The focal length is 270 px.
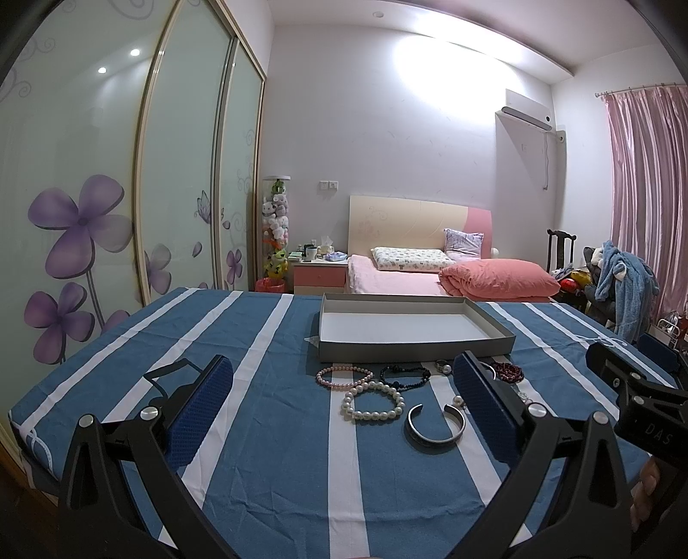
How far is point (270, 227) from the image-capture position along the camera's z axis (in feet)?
7.28

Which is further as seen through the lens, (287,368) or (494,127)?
(494,127)

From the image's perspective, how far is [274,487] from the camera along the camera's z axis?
16.4cm

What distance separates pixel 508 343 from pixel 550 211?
3203 millimetres

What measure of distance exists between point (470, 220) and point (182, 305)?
100.38 inches

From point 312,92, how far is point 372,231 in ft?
4.95

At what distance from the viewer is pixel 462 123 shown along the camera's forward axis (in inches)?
86.11

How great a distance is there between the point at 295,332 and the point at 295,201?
2.10m

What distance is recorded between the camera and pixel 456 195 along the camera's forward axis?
2381mm

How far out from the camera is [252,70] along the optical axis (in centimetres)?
164.4

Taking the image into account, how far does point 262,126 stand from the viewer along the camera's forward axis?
7.044 ft

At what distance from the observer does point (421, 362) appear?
0.37m

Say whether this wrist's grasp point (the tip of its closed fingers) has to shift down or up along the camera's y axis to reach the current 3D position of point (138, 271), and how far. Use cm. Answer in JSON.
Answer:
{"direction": "up", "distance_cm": 6.6}

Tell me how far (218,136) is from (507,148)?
2.80m

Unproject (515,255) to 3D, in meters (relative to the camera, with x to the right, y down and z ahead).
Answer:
(1.951, -0.268, 2.549)

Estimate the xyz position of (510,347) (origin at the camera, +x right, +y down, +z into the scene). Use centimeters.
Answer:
(28.0, 11.5, 37.1)

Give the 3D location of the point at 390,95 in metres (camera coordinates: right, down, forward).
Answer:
(0.462, -1.790, 2.111)

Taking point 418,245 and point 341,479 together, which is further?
point 418,245

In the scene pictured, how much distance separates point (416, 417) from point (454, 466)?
7.9 cm

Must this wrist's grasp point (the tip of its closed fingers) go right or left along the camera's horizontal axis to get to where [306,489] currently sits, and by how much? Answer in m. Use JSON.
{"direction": "left", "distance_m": 0.030}

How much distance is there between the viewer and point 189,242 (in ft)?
4.14

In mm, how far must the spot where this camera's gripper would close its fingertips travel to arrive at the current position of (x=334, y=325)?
350

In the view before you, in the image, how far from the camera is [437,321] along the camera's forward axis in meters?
0.51

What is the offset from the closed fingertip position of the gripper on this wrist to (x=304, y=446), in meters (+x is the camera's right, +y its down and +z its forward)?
(-0.037, 0.124, 0.084)

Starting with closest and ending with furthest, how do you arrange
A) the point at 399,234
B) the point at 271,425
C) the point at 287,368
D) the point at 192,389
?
the point at 192,389
the point at 271,425
the point at 287,368
the point at 399,234

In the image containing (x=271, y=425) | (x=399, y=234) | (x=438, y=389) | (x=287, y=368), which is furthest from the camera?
(x=399, y=234)

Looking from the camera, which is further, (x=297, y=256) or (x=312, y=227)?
(x=312, y=227)
